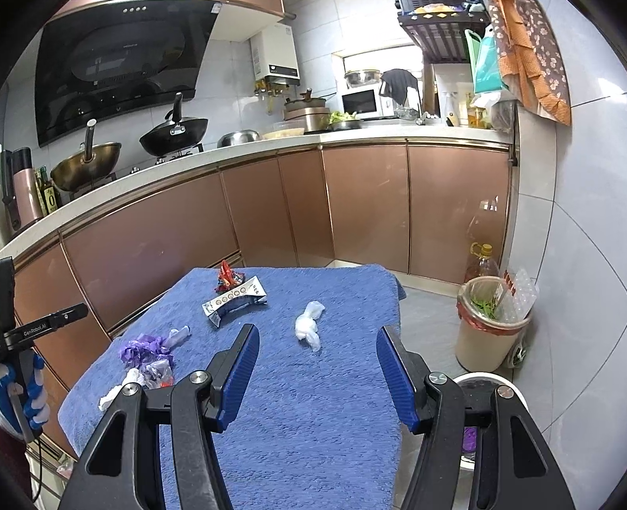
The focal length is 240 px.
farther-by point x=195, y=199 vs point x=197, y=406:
66.3 centimetres.
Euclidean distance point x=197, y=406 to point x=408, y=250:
118.8 centimetres.
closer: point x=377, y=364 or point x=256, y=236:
Point x=377, y=364.
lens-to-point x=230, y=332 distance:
42.3 centimetres.
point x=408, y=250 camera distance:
113.6 centimetres.
